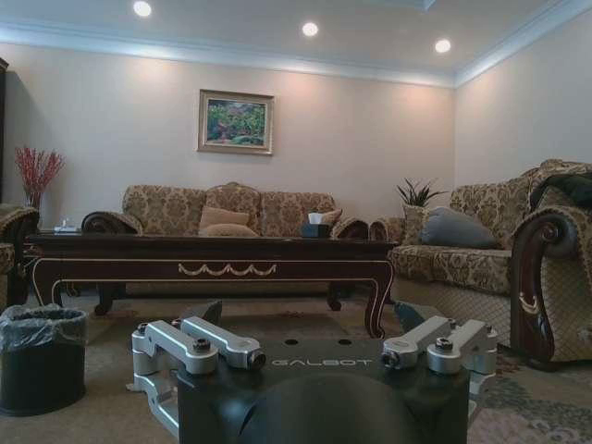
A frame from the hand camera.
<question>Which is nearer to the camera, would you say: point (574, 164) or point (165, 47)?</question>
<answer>Point (574, 164)</answer>
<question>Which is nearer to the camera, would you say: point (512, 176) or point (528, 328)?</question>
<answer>Point (528, 328)</answer>
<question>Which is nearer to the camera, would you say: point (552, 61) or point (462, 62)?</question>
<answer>Point (552, 61)</answer>
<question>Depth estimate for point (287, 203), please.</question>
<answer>About 3.61 meters</answer>
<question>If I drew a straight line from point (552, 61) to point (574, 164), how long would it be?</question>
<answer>About 1.47 meters</answer>
